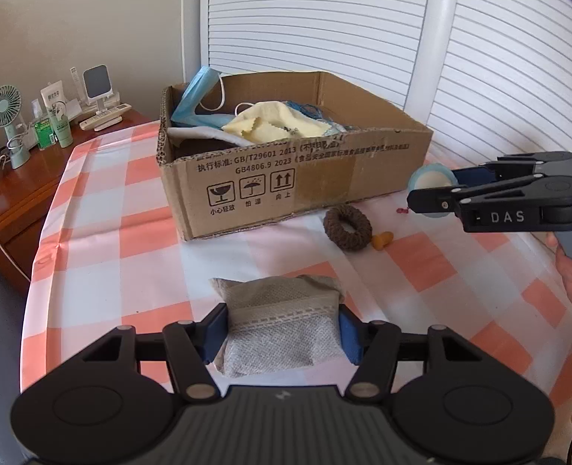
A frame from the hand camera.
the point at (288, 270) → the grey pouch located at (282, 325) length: 83 mm.
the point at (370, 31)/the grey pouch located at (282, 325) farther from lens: The point at (370, 31).
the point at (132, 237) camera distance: 218 mm.
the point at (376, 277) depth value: 207 mm.
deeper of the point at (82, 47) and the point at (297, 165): The point at (82, 47).
